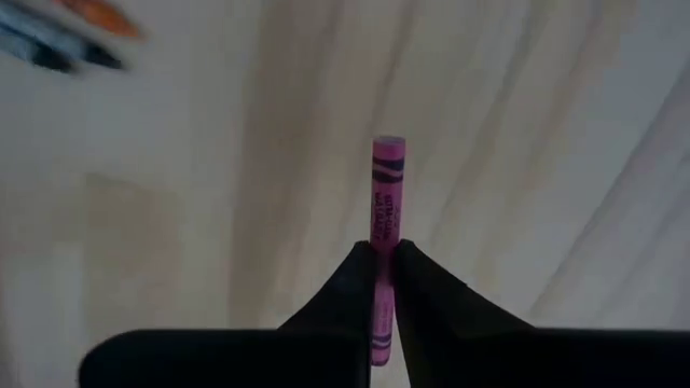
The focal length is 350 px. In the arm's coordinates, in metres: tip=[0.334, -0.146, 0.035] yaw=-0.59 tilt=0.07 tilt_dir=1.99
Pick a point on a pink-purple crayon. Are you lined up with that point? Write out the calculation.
Pink-purple crayon: pixel (386, 194)
Spot straight below the gripper: (379, 209)
Gap right in the image ≈ -0.001 m
Gap up in the image ≈ 0.022 m
Image right, in the arm's axes = (cos(yaw), sin(yaw)) = (cos(-0.59), sin(-0.59)) = (0.831, -0.556)
Image up, in the arm's axes = (-sin(yaw), cos(yaw)) = (0.556, 0.831)
Move = gap right × image right + gap up × image up = -0.001 × (0.831, -0.556) + 0.022 × (0.556, 0.831) = (0.011, 0.019) m
Goal = tip + move = (0.334, -0.146) + (0.011, 0.019) = (0.345, -0.127) m
Distance to move = √(0.011² + 0.019²) = 0.022 m
Lined up (within 0.02 m)? 0.022 ≥ 0.02, so no
